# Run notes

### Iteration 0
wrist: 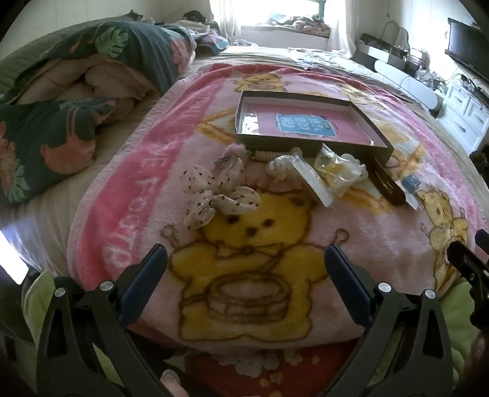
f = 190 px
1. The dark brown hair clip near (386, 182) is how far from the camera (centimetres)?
approx. 24.6 cm
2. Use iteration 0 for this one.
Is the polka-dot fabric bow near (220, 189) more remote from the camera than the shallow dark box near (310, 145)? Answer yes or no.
no

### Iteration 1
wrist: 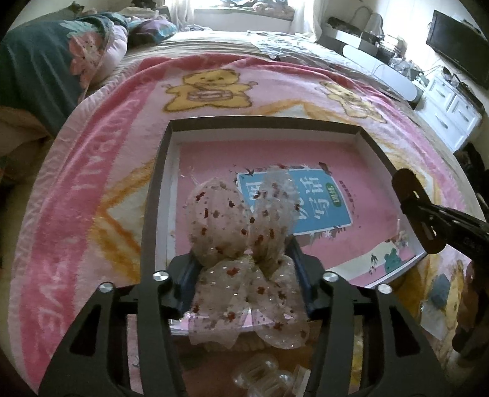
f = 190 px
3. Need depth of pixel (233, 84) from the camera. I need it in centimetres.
approx. 36.7 cm

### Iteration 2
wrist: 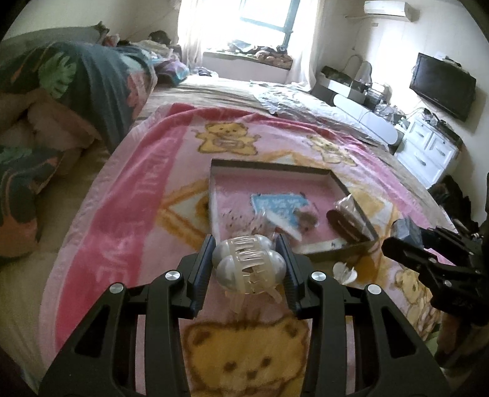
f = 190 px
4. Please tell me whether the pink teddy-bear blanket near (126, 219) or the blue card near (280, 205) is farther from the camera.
the blue card
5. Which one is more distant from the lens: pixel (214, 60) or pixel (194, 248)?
pixel (214, 60)
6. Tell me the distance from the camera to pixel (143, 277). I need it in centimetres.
approx. 21.3 cm

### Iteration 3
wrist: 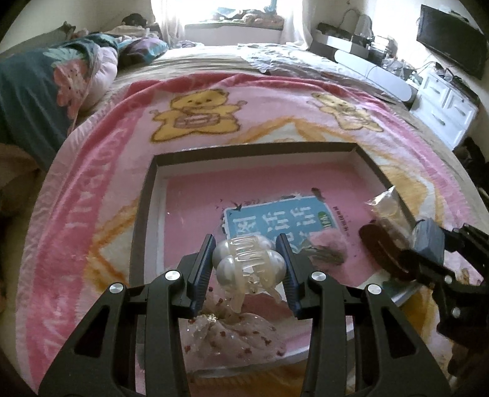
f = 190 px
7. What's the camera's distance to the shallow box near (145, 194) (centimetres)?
approx. 17.9 cm
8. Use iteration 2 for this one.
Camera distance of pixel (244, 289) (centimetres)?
approx. 8.0 cm
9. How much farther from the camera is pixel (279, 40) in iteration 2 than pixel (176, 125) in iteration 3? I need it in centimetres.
206.2 cm

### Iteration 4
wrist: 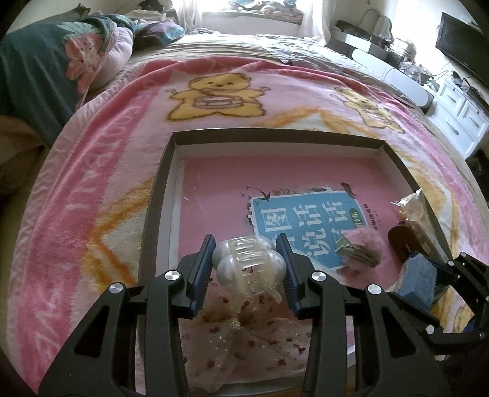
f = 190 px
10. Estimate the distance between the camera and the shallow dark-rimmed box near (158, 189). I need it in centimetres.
approx. 14.8 cm
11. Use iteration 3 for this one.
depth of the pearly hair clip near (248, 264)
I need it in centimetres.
approx. 8.3 cm
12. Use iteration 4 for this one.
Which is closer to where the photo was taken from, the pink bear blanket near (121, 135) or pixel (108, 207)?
pixel (108, 207)
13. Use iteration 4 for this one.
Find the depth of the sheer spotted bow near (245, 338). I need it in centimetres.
approx. 9.0 cm
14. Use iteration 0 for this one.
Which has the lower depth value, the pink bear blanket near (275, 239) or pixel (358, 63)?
the pink bear blanket near (275, 239)
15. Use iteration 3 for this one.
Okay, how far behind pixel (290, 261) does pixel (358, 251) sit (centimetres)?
approx. 9.2 cm
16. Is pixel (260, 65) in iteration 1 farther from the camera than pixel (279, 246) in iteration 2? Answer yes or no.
yes
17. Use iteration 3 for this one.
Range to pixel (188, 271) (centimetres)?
approx. 8.4 cm
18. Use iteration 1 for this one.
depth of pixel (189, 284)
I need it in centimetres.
approx. 8.2 cm
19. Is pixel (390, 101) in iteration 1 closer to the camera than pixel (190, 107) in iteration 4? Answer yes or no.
no
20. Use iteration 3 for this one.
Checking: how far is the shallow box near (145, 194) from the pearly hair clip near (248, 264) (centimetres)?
approx. 14.5 cm
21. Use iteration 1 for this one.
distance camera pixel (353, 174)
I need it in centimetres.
approx. 24.3 cm
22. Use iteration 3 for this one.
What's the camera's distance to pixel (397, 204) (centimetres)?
approx. 19.2 cm
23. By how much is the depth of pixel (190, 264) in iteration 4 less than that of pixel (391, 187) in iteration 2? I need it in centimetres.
45.4 cm
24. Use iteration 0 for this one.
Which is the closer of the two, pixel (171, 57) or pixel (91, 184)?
pixel (91, 184)
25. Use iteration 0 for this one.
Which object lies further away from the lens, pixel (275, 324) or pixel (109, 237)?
pixel (109, 237)
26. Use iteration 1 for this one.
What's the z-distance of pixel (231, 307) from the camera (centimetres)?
approx. 8.2 cm
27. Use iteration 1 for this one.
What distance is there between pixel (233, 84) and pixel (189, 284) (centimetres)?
approx. 40.6 cm
